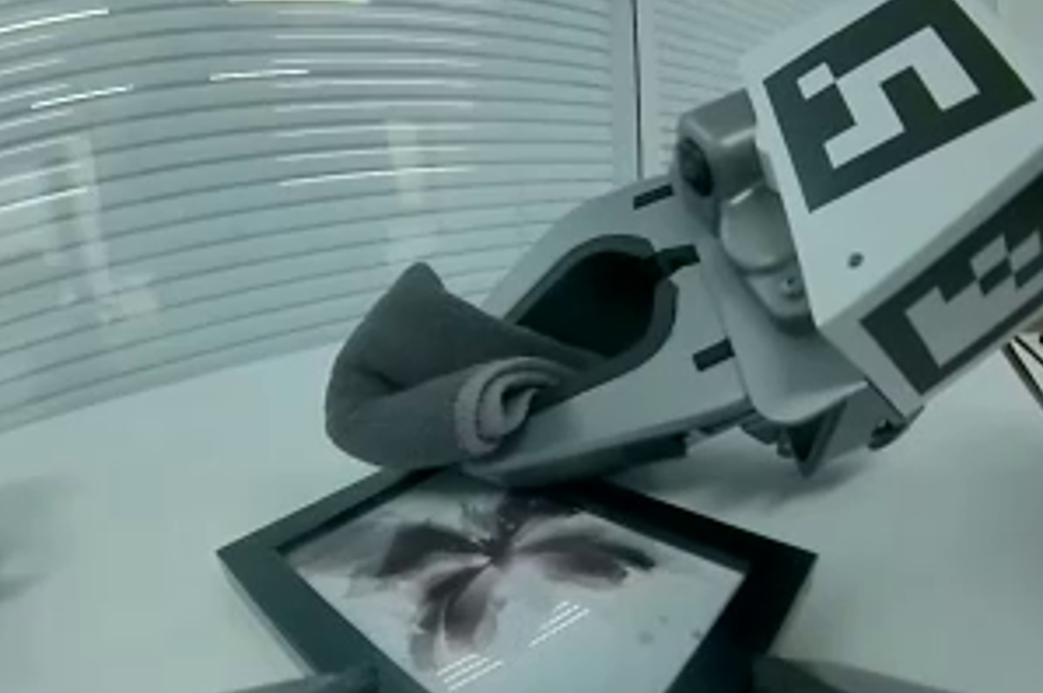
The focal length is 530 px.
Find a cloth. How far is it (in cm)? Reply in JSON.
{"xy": [435, 383], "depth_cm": 14.8}
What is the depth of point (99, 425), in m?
0.307
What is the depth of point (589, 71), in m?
0.558
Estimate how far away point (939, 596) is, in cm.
13.7
